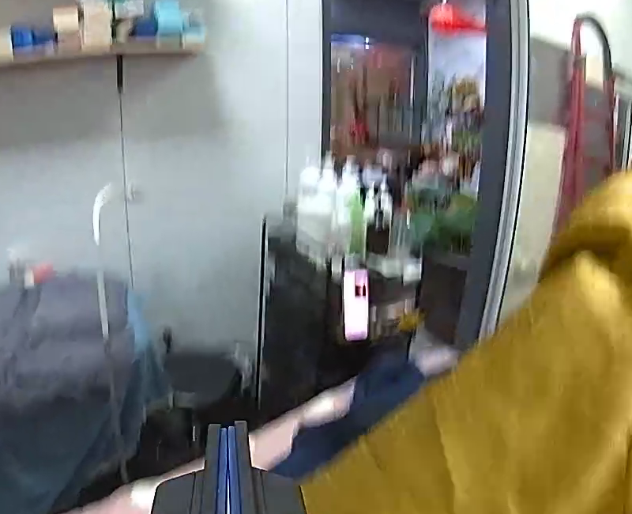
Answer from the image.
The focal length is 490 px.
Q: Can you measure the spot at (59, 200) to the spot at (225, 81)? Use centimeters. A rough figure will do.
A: roughly 74 cm
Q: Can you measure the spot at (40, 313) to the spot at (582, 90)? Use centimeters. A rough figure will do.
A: roughly 263 cm
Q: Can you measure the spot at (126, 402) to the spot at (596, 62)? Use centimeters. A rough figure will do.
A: roughly 267 cm
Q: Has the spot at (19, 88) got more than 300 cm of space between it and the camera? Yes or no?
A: no
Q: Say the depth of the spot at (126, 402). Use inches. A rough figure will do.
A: roughly 44 in
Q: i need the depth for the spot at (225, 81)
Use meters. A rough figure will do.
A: roughly 1.67 m
